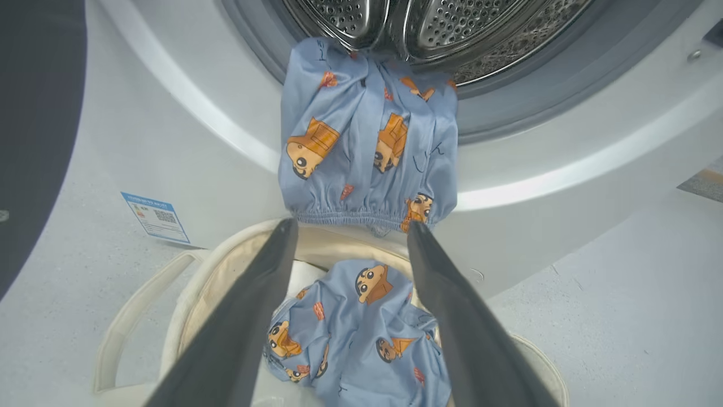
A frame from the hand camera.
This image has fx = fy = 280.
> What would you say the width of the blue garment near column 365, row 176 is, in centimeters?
I'd say 15.5 cm.
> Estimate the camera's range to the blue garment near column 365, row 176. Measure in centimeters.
Roughly 25.6 cm.
